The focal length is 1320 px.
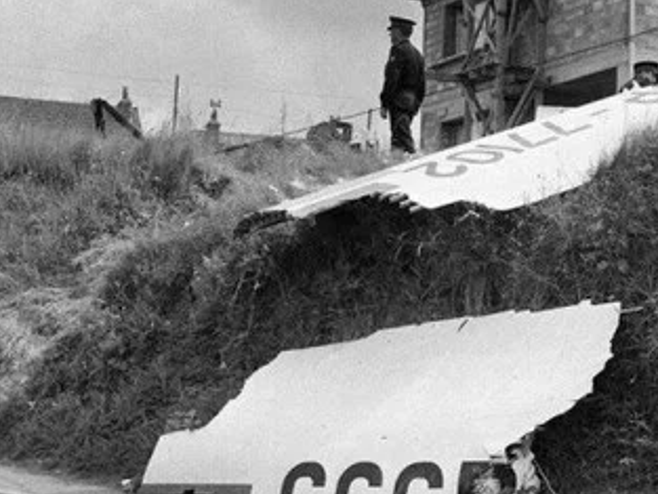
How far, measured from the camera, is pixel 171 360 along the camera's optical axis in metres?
12.2

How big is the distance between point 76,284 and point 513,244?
676cm

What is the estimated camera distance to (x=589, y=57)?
3120 centimetres

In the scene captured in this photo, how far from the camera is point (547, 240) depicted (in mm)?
9420

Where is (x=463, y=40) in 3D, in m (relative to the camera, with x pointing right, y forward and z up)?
(3.83, 37.16, 5.88)

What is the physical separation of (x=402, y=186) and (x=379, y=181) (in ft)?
1.10

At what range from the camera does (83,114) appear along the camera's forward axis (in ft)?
190

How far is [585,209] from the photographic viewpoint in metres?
9.28

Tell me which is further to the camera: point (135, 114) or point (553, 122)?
point (135, 114)

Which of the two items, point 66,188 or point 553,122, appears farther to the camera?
point 66,188

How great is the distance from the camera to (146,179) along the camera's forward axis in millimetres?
16981

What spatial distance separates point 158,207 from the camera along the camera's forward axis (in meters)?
16.2

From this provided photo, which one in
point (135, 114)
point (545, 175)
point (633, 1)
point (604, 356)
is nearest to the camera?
point (604, 356)

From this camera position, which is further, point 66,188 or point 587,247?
point 66,188

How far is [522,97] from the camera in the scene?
3308 centimetres

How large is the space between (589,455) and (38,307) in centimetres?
775

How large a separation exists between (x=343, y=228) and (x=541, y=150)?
200cm

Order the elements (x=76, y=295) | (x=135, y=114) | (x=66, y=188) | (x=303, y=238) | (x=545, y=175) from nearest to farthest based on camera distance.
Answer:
(x=545, y=175)
(x=303, y=238)
(x=76, y=295)
(x=66, y=188)
(x=135, y=114)

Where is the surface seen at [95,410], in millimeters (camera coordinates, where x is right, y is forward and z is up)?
(-2054, 12043, -1444)

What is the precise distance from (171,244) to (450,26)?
26.0m

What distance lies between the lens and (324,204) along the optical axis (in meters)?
10.6

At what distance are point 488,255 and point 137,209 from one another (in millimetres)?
7296

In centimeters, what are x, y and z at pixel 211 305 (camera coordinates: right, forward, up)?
(-107, 1229, -53)
